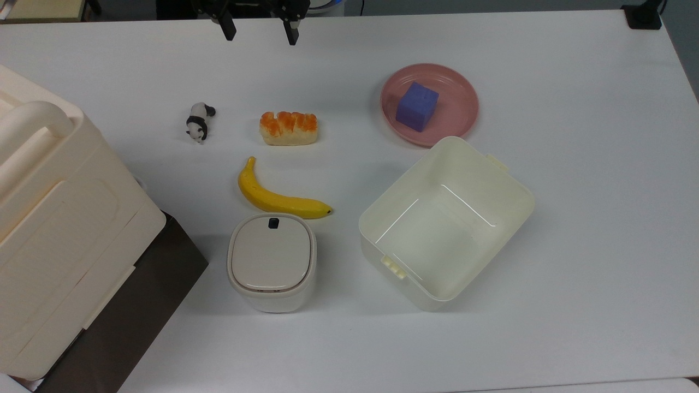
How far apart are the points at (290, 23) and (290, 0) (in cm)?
4.1
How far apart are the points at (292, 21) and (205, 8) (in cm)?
11.8
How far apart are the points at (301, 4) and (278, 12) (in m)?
0.031
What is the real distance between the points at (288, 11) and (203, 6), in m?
0.113
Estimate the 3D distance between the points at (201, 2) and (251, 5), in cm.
6.8
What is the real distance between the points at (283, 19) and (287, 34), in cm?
2.6
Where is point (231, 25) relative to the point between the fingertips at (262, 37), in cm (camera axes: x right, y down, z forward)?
-4.2, -1.6, 0.0
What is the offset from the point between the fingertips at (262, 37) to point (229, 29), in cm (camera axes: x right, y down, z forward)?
-4.4, -1.1, -0.3
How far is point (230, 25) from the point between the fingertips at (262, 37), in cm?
4.6
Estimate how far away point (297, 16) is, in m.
0.593
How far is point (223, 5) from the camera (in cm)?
60.4
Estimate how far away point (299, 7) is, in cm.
58.3
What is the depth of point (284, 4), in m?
0.609
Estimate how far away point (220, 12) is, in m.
0.621
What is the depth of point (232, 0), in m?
0.601
